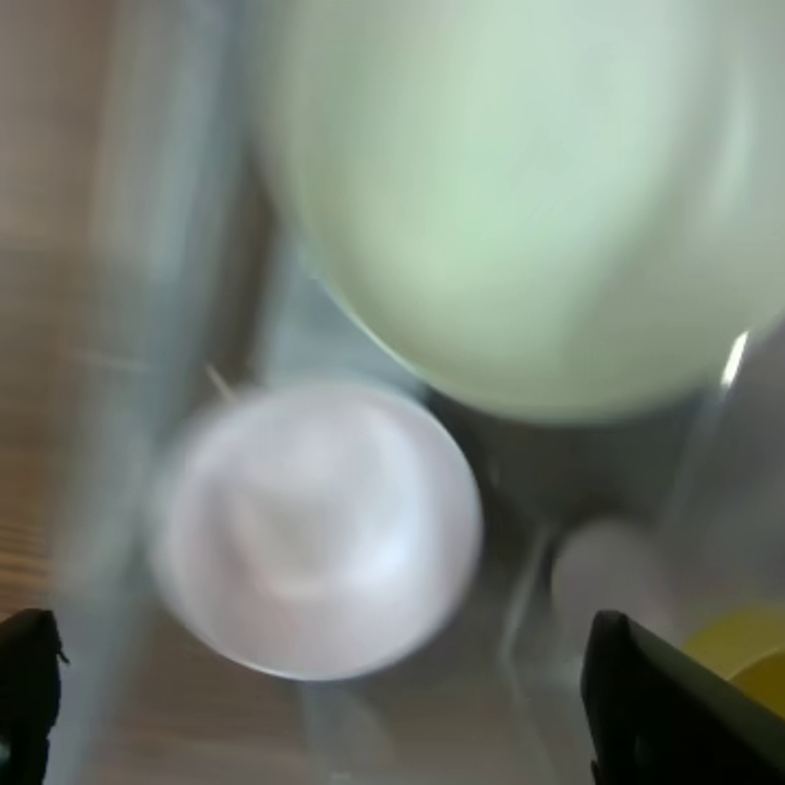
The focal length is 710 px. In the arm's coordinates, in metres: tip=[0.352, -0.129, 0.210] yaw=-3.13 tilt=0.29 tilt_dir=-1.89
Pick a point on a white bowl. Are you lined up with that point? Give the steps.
White bowl: pixel (317, 504)
Where the gripper would land: (275, 383)
Error right in the image ≈ 0.018 m
Error up in the image ≈ -0.055 m
Image right, in the arm's axes = (cos(yaw), sin(yaw)) = (cos(-3.13), sin(-3.13)) = (-1.000, -0.012)
Image up, in the arm's axes = (-sin(yaw), cos(yaw)) = (0.012, -1.000)
Move = error right × image right + error up × image up = 0.018 × (-1.000, -0.012) + (-0.055) × (0.012, -1.000) = (-0.019, 0.055) m
New position = tip + move = (0.352, -0.129) + (-0.019, 0.055) = (0.333, -0.074) m
Distance to move = √((-0.019)² + 0.055²) = 0.058 m
Lined up (within 0.02 m)? 0.058 ≥ 0.02, so no
